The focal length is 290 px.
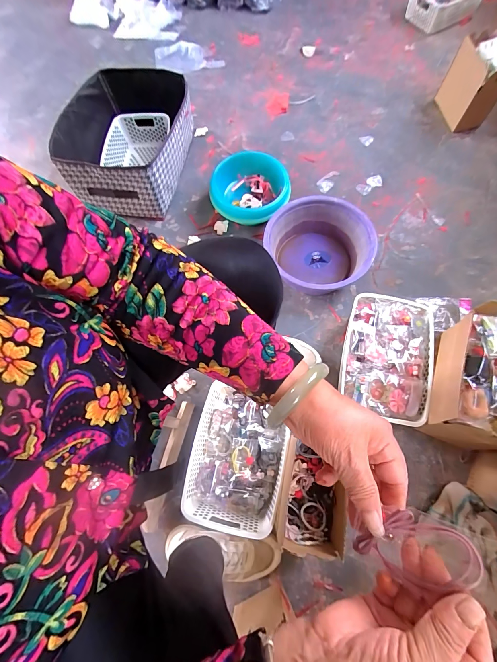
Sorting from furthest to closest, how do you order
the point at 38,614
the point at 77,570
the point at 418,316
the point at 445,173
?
the point at 445,173 > the point at 418,316 > the point at 77,570 > the point at 38,614

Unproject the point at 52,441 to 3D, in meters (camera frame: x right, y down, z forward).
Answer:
(-0.132, 0.074, 0.198)

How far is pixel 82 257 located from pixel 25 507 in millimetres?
176

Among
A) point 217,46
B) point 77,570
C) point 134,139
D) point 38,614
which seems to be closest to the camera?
point 38,614

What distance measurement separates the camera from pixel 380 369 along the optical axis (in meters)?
0.670

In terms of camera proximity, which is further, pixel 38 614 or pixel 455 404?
pixel 455 404

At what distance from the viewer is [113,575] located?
323mm

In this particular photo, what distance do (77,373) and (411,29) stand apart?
1.743 metres

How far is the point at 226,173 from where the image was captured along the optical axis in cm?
92.2

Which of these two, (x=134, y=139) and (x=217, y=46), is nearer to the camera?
(x=134, y=139)

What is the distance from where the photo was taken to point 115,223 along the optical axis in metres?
0.275

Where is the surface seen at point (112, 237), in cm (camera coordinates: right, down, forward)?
(-12.2, -8.4, 26.5)

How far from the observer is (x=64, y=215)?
0.223m

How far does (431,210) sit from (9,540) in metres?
1.151

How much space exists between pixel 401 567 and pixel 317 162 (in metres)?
1.126

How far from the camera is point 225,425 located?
68.1 cm

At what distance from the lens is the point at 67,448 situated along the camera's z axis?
211 millimetres

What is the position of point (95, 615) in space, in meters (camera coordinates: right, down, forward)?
(-0.161, 0.300, 0.308)

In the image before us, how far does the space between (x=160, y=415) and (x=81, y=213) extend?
28.9cm

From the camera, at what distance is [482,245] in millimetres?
885

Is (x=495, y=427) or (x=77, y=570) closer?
(x=77, y=570)

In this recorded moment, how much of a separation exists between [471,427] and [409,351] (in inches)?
8.17

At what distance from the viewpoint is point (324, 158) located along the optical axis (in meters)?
1.018
